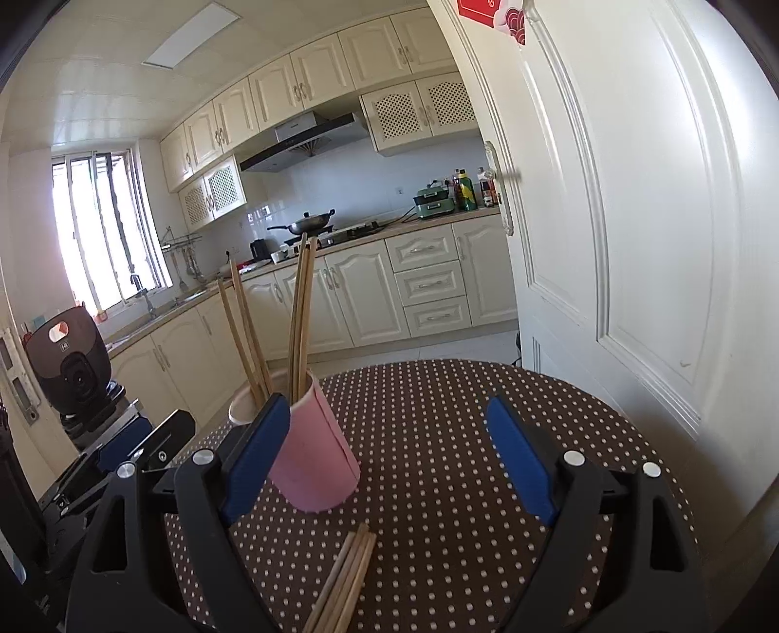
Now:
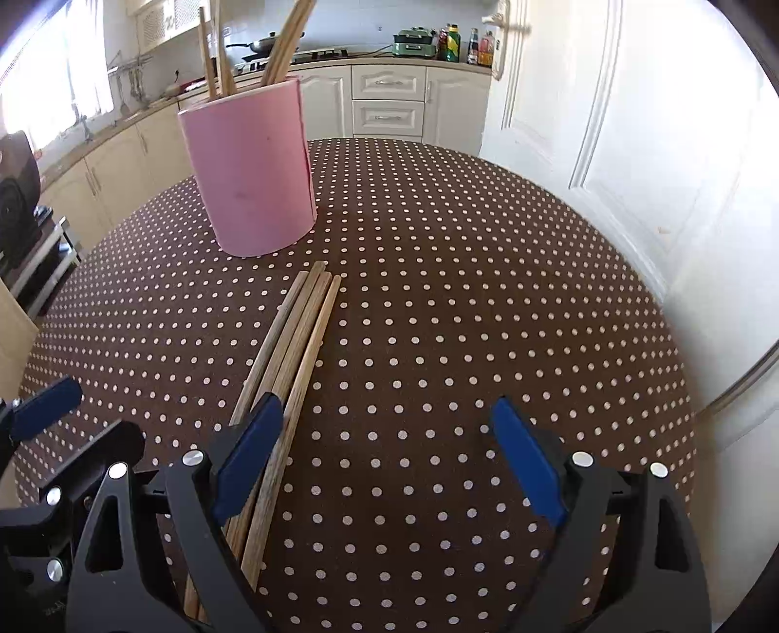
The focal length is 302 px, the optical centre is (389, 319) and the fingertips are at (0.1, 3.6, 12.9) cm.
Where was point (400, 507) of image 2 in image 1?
out of view
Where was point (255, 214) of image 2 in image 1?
[307, 487]
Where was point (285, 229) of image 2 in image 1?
[334, 494]
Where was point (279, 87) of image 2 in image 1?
[303, 404]
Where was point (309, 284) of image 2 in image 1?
[354, 543]
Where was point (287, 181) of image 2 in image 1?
[325, 465]
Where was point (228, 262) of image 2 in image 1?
[294, 514]
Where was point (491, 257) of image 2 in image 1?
[500, 497]
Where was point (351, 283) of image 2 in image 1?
[385, 539]
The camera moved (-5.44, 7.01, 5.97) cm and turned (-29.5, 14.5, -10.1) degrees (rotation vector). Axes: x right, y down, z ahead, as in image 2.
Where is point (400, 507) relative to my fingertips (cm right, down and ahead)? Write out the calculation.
In image 1: out of view, so can't triangulate
Depth ≈ 9.9 cm
Right of the camera ≈ 0.4 cm
Down from the camera ≈ 7.2 cm
Offset = (right, down, depth) - fingertips = (0.4, 7.2, 9.9) - (0.1, 3.6, 12.9) = (0.3, 3.6, -3.0) cm
Between the fingers? no
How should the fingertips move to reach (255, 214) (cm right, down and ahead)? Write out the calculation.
In image 1: (307, 487)
Lens distortion: too large to triangulate
Depth ≈ 16.7 cm
Right of the camera ≈ -8.3 cm
Down from the camera ≈ -6.5 cm
Offset = (right, down, depth) - fingertips = (-8.3, -6.5, 16.7) - (0.1, 3.6, 12.9) = (-8.4, -10.1, 3.8) cm
Between the fingers? no
